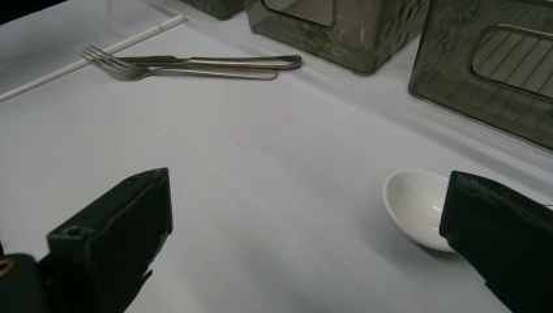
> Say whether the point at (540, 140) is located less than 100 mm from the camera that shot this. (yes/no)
no
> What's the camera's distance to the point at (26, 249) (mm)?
about 170 mm
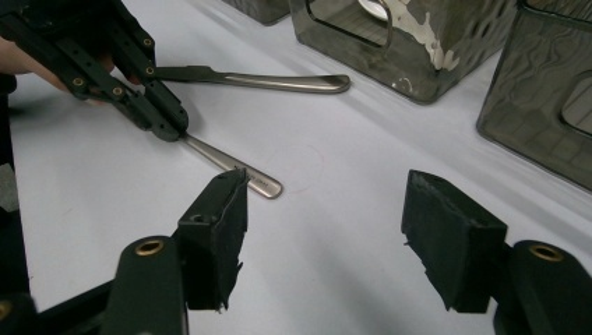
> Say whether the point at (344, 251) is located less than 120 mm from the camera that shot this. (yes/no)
no
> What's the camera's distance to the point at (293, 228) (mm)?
about 170 mm
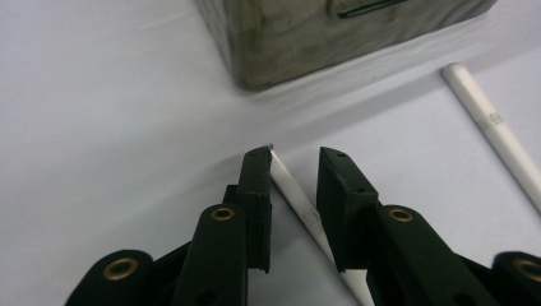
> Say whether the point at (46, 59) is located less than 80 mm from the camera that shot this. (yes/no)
no
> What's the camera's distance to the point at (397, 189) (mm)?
about 118 mm
